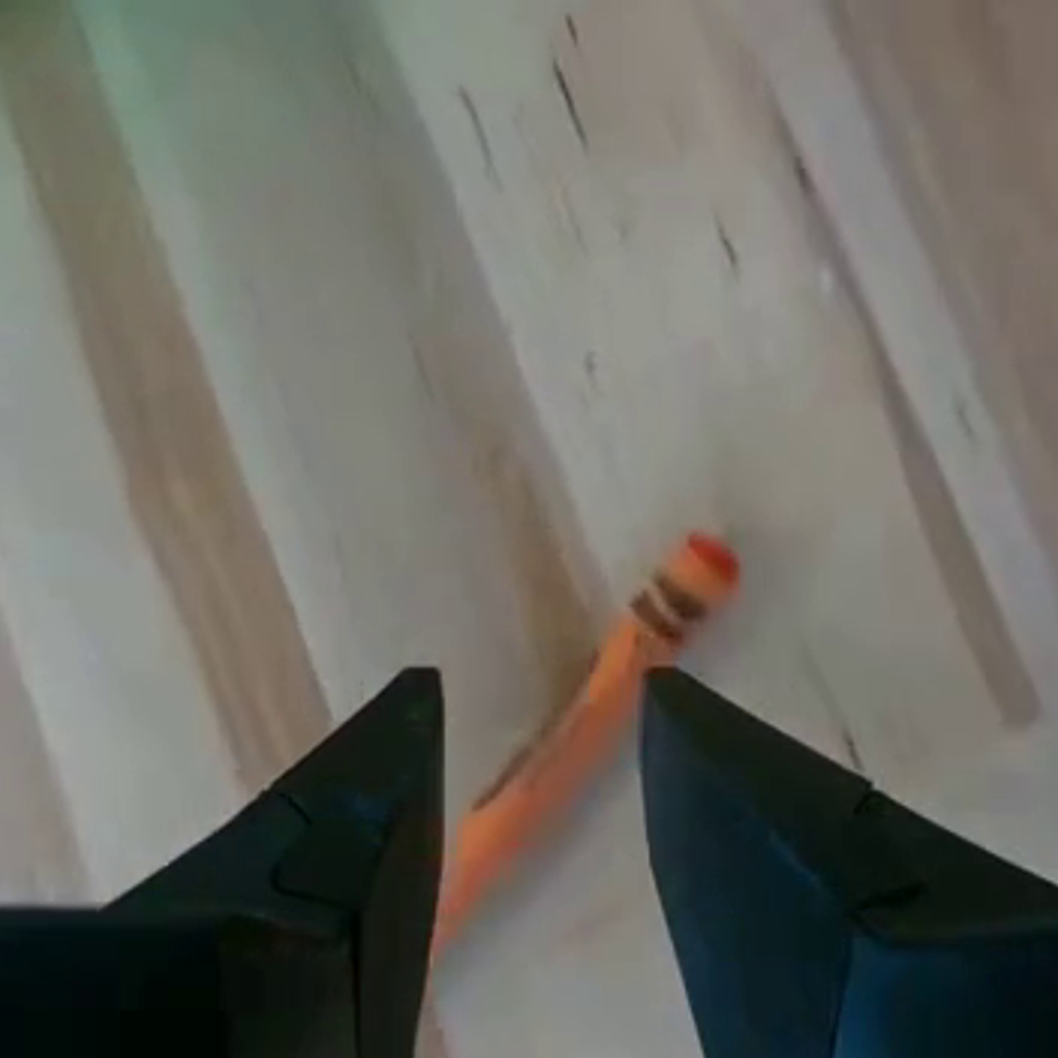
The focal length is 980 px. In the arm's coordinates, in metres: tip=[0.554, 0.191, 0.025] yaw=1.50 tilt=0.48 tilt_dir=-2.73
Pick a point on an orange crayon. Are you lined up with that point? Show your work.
Orange crayon: pixel (653, 614)
Going straight down, the gripper lands at: (580, 701)
Gap right in the picture ≈ 0.010 m
Gap up in the picture ≈ 0.012 m
Picture right, in the arm's axes = (cos(yaw), sin(yaw)) = (cos(1.50), sin(1.50)) = (0.071, 0.997)
Picture up, in the arm's axes = (-sin(yaw), cos(yaw)) = (-0.997, 0.071)
Move = gap right * picture right + gap up * picture up = 0.010 * (0.071, 0.997) + 0.012 * (-0.997, 0.071) = (-0.011, 0.011) m
New position = tip + move = (0.554, 0.191) + (-0.011, 0.011) = (0.543, 0.202) m
Distance to move = sqrt((-0.011)^2 + 0.011^2) = 0.016 m
Lined up (within 0.02 m)? 0.016 < 0.02, so yes
